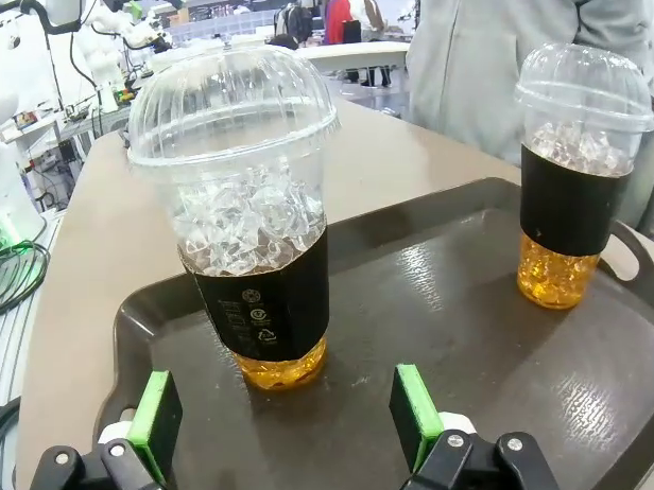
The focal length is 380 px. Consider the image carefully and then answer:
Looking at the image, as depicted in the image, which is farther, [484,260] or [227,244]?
[484,260]

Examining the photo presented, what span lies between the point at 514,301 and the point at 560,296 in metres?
0.035

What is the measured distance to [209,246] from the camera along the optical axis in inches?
5.82

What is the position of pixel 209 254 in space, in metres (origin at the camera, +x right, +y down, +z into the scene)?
(-0.047, 0.003, 0.149)

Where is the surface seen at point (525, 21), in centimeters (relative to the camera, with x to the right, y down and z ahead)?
(28.8, -32.9, 44.3)

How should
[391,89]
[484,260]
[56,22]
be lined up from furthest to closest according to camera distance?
[391,89] > [56,22] > [484,260]

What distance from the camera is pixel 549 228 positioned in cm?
21.4

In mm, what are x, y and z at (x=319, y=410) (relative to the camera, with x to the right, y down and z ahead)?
(-4, 93, 202)

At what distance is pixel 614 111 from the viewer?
15.6cm

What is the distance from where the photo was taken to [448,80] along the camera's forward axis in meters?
0.584

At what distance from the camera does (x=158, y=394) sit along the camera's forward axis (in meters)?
0.103

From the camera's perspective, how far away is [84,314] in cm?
29.0

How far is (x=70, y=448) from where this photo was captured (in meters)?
0.073

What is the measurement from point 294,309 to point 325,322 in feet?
0.107

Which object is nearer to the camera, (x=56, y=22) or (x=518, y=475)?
(x=518, y=475)

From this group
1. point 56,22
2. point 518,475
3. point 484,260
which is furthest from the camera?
point 56,22

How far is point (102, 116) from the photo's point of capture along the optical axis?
2.028 meters

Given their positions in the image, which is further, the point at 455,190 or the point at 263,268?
the point at 455,190

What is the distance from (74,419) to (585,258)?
1.160 ft

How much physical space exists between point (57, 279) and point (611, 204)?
1.596ft

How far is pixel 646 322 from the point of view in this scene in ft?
0.716

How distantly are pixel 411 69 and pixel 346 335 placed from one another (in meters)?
0.588

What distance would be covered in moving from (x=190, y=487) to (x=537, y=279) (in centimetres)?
25.4
